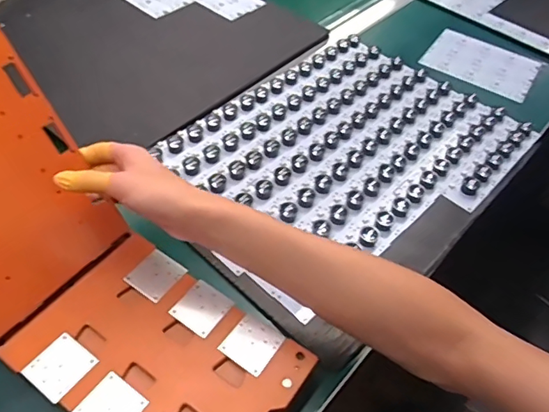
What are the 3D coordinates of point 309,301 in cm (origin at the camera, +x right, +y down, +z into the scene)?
(3.1, 8.4, 44.1)

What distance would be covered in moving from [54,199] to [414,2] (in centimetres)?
80.7

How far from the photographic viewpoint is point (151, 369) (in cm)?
43.8

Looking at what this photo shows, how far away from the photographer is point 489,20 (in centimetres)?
93.6

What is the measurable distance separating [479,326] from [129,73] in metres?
0.576

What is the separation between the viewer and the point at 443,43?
34.54 inches

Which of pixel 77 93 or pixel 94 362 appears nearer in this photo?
pixel 94 362

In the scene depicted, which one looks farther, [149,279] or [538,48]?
[538,48]

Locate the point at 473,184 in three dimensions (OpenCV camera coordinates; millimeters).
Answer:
(254, -27, 645)

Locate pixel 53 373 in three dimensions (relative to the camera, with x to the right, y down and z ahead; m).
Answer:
(-0.189, 0.143, 0.425)

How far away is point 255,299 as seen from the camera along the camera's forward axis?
526 mm

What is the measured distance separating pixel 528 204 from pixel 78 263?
102.3 cm

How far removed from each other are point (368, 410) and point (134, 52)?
0.799 meters

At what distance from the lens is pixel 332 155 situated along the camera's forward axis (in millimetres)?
668

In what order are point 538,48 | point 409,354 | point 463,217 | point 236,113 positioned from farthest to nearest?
1. point 538,48
2. point 236,113
3. point 463,217
4. point 409,354

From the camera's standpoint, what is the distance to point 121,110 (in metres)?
0.675

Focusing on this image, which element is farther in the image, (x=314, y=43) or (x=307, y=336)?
(x=314, y=43)

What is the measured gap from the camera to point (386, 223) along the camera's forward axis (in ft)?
1.971

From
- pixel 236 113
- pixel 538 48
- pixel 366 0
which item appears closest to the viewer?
pixel 236 113

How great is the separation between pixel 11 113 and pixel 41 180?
2.52 inches

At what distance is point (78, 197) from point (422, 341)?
0.340 metres

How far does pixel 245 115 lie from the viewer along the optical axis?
0.704 meters

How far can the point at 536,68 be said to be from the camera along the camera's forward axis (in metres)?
0.872
